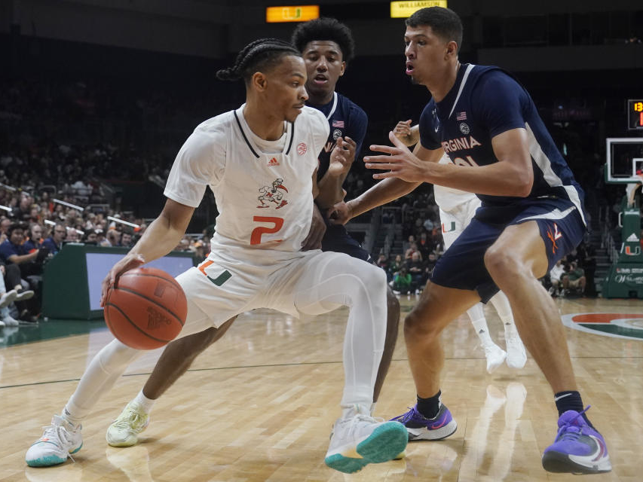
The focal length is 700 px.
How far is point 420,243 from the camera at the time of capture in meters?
20.4

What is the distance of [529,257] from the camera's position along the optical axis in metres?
3.13

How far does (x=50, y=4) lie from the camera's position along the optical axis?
23.5 metres

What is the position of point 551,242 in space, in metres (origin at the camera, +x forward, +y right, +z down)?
(3.25, 1.05, 0.01)

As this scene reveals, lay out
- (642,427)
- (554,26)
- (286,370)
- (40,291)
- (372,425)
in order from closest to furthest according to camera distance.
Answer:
1. (372,425)
2. (642,427)
3. (286,370)
4. (40,291)
5. (554,26)

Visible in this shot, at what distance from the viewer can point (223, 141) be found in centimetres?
323

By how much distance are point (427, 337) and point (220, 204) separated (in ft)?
4.15

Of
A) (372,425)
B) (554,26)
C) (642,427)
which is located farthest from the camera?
(554,26)

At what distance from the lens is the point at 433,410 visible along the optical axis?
3.71 meters

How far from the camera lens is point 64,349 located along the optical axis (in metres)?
7.31

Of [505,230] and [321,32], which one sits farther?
[321,32]

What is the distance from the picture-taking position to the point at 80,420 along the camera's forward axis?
3.27 m

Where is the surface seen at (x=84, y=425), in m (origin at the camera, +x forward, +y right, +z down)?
(3.90, -1.32, 1.03)

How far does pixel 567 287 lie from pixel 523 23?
1129 cm

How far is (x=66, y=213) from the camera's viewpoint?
16751mm

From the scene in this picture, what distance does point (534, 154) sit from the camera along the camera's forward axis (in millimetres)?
3419

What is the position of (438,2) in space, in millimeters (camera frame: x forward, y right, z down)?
(23375, 3863, -7891)

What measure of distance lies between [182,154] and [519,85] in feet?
5.45

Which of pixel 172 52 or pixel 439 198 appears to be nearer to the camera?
pixel 439 198

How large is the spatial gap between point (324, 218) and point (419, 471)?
1493 mm

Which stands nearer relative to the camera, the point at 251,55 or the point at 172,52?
the point at 251,55

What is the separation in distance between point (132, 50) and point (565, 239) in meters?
24.3

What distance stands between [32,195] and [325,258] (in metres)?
17.4
